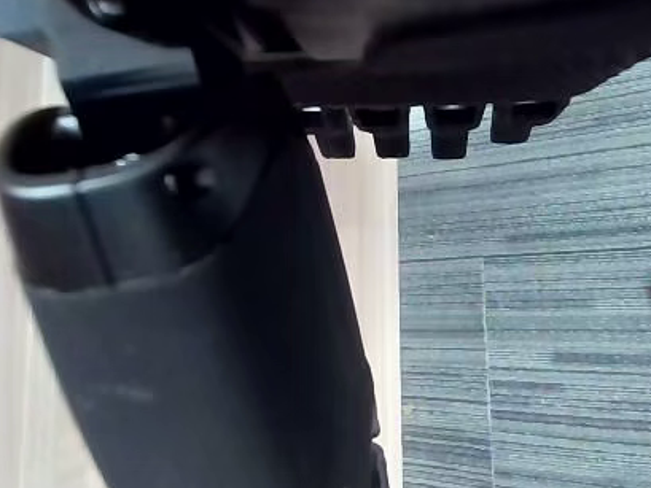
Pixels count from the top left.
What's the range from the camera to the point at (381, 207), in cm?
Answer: Maybe 62.5 cm.
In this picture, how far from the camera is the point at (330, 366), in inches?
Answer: Depth: 2.9 in.
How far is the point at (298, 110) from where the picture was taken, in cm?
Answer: It's about 7.9 cm away.
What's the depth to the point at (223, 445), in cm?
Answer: It's 6.4 cm away.
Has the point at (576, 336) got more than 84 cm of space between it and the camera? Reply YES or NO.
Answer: NO.
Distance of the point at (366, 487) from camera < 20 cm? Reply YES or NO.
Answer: YES.
